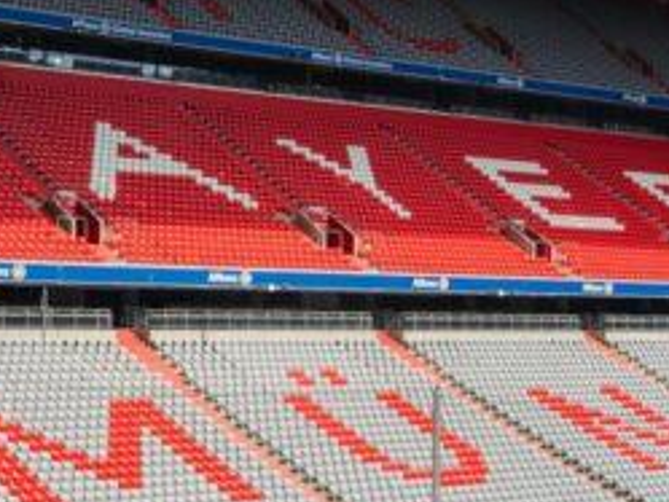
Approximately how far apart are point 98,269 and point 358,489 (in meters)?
7.29

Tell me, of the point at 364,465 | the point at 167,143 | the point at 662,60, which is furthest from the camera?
the point at 662,60

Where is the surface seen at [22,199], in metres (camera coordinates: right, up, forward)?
(-6.64, 1.10, 37.25)

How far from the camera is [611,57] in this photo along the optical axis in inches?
2101

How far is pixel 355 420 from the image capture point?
3707 cm

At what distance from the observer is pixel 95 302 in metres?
38.4

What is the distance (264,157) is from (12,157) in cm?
728

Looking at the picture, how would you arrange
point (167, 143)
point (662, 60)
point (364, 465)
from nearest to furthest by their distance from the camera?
point (364, 465), point (167, 143), point (662, 60)

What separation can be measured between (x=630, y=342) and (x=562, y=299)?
2.18 meters

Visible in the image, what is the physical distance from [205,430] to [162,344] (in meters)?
3.68

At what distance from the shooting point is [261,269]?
38.8m

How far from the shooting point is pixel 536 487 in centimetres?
3642

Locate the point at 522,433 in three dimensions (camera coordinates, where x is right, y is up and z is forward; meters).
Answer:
(4.28, -4.16, 38.75)

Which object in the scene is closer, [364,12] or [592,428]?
[592,428]

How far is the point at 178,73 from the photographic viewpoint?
45037 mm

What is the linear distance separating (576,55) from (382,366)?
16.4 metres

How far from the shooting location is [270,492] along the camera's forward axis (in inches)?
1308

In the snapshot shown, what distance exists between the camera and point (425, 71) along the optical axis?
47.9m

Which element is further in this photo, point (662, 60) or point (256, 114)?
point (662, 60)

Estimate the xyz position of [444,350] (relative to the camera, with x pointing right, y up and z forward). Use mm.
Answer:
(2726, -2449, 42093)

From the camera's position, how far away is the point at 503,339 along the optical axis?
4387 centimetres

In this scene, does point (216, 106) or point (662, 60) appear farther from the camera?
point (662, 60)

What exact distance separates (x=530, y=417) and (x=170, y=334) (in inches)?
335
